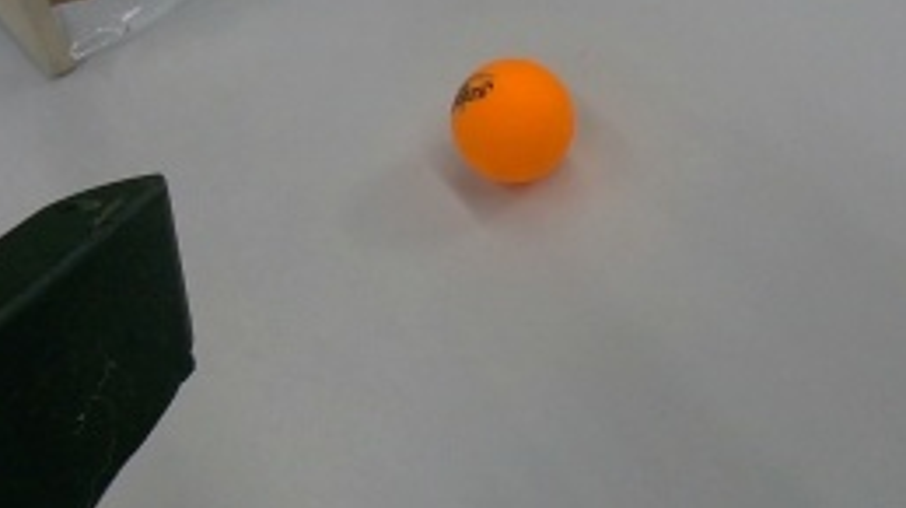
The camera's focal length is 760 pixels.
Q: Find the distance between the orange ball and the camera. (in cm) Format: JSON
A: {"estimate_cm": 23.2}
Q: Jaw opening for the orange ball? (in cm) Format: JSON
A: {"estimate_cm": 3.7}
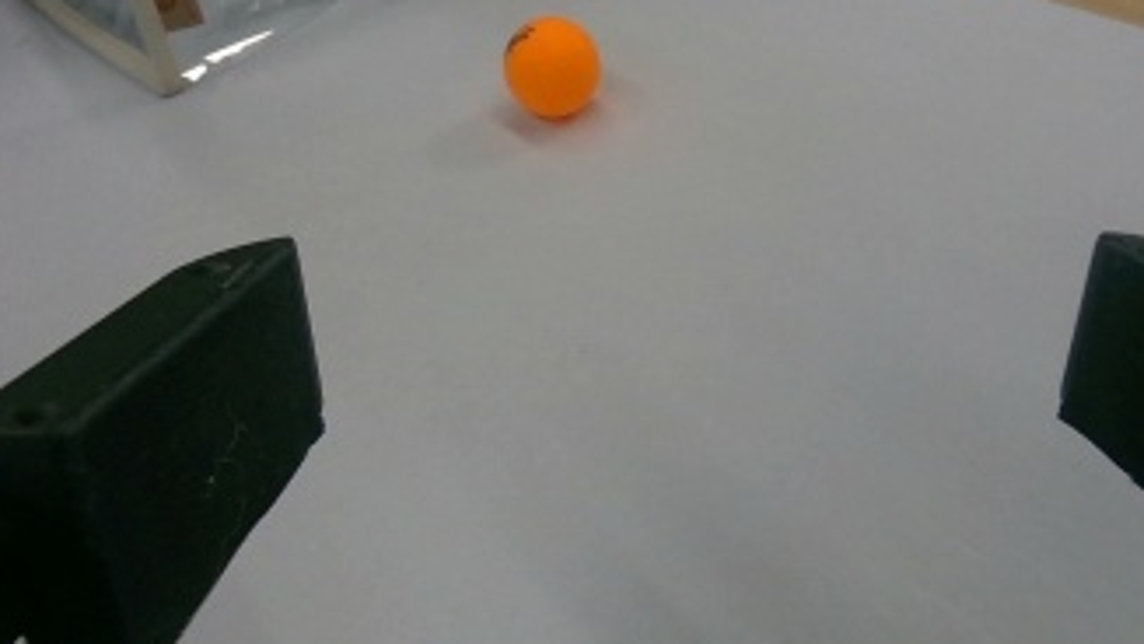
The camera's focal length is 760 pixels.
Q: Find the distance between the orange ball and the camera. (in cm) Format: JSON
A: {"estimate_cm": 30.0}
